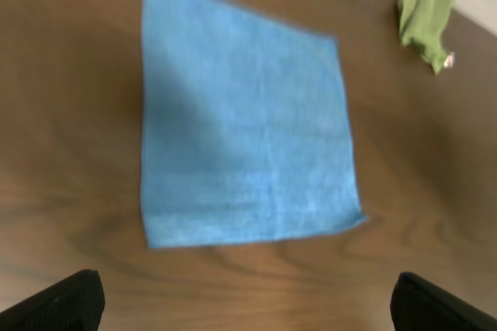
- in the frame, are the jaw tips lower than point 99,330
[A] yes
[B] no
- [B] no
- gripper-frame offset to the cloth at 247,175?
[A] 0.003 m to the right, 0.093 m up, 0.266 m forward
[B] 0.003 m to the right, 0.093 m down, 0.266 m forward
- [B] 0.003 m to the right, 0.093 m down, 0.266 m forward
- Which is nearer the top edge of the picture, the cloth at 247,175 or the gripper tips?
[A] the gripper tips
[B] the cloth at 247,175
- [B] the cloth at 247,175
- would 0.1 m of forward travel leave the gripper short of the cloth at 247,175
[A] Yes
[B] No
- [A] Yes
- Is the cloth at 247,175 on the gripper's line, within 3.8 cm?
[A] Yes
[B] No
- [B] No
